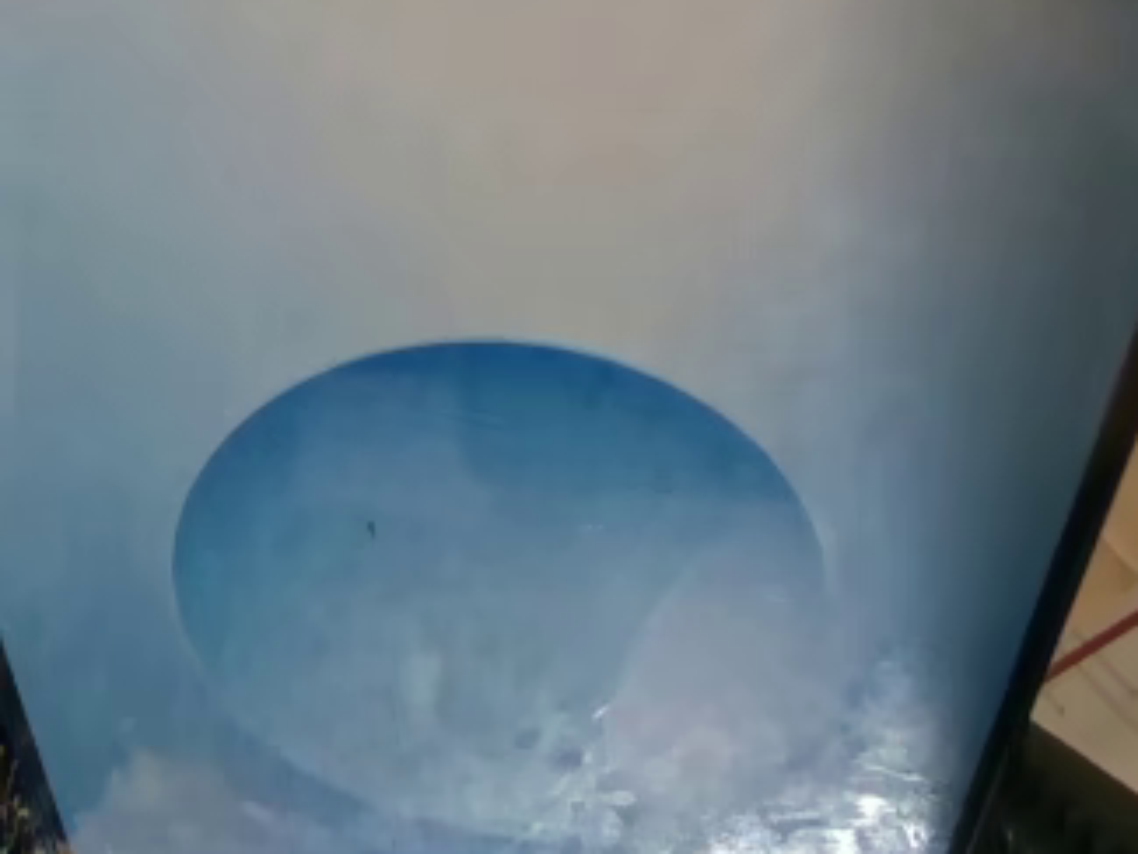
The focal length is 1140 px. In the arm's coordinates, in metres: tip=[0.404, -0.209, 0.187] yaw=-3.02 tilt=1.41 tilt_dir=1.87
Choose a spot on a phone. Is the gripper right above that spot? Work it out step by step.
Phone: at (523, 204)
Spot straight below the gripper: (502, 770)
Offset right in the picture ≈ 0.037 m
Offset up in the picture ≈ 0.016 m
Picture right, in the arm's axes = (cos(yaw), sin(yaw)) = (cos(-3.02), sin(-3.02)) = (-0.993, -0.121)
Picture up, in the arm's axes = (-sin(yaw), cos(yaw)) = (0.121, -0.993)
Move = offset right × picture right + offset up × picture up = 0.037 × (-0.993, -0.121) + 0.016 × (0.121, -0.993) = (-0.035, -0.020) m
Target = tip + move = (0.404, -0.209) + (-0.035, -0.020) = (0.369, -0.229) m
Distance to move = √((-0.035)² + (-0.020)²) = 0.040 m
Lined up (within 0.02 m)? 0.040 ≥ 0.02, so no
